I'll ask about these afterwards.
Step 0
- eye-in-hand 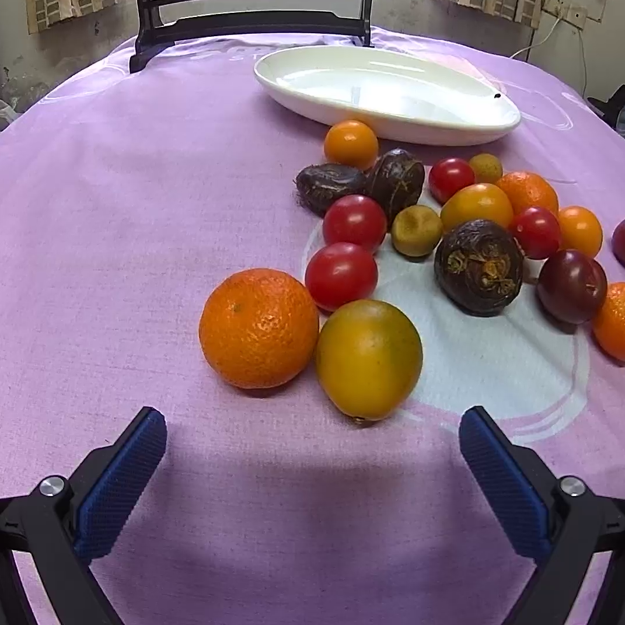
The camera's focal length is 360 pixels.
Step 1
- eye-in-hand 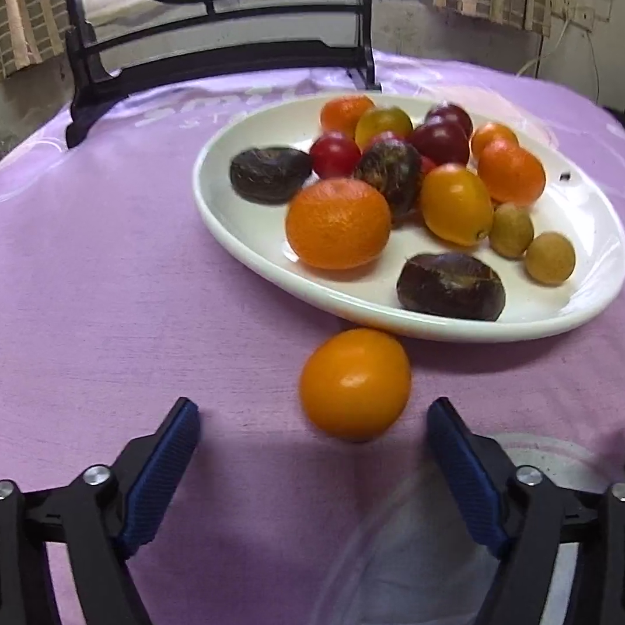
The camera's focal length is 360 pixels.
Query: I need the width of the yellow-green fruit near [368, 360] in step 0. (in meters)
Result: 0.038 m
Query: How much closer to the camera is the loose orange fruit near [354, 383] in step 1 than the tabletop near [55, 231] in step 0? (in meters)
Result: 0.079 m
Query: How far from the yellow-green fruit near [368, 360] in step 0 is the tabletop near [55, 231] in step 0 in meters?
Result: 0.207 m
